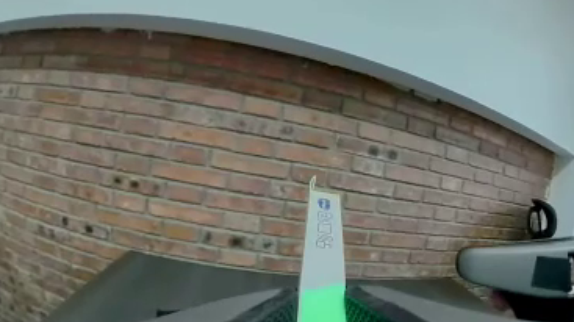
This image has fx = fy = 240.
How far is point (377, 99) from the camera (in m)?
0.751
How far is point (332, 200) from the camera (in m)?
0.161
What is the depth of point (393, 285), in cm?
76.0
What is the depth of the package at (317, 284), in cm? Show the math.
Actual size ~ 2.4 cm
Edge pixels: (298, 283), (345, 287)
Size in pixels = sqrt((345 - 298)**2 + (287 - 283)**2) = 47 px
Distance from the camera = focal length * actual size / size in pixels = 240 * 2.4 / 47 = 12.3 cm
